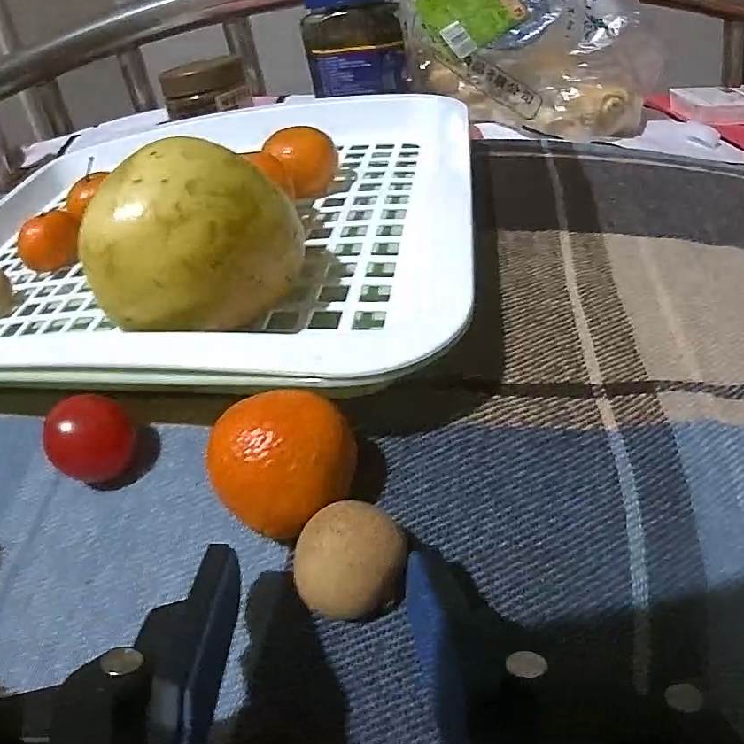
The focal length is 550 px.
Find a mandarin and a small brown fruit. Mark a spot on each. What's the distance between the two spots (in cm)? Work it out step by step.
Mandarin: pixel (282, 462), depth: about 12.7 cm
Small brown fruit: pixel (347, 558), depth: about 11.6 cm
Difference in the image plane: about 2.5 cm
Depth difference = 12.7 - 11.6 = 1.1 cm
Distance = sqrt(difference in the image plane^2 + depth difference^2) = sqrt(2.5^2 + 1.1^2) = 2.7 cm
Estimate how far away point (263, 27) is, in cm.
52.3
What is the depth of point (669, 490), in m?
0.13
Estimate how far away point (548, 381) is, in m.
0.17
